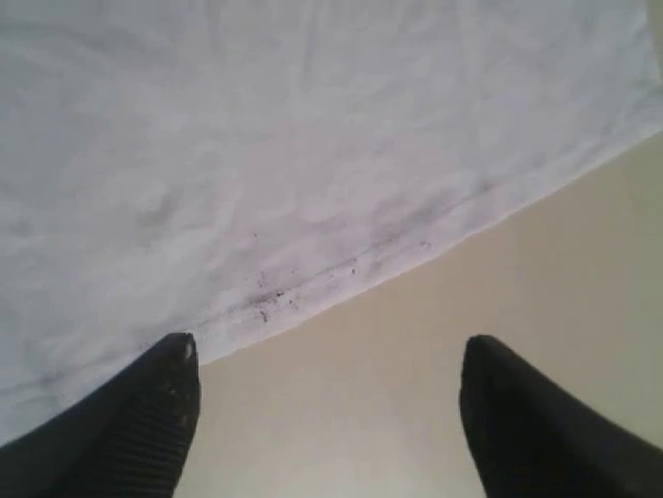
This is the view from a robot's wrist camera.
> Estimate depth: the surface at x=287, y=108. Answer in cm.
23.1cm
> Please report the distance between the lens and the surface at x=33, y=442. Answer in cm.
7.4cm
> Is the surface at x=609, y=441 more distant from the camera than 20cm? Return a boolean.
false
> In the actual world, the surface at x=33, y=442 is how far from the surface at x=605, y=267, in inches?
13.2in
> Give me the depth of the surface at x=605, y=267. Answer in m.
0.329m
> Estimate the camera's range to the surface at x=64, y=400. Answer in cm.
22.6cm
